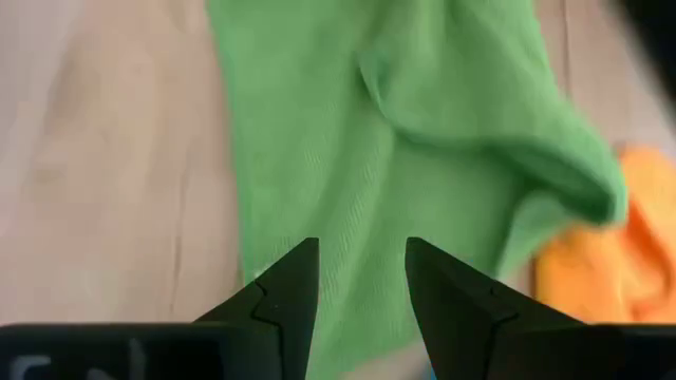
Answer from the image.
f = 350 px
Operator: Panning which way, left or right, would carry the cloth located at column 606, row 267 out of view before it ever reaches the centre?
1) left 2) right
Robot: 1
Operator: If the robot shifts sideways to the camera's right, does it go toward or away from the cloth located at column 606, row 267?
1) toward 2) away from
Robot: 1
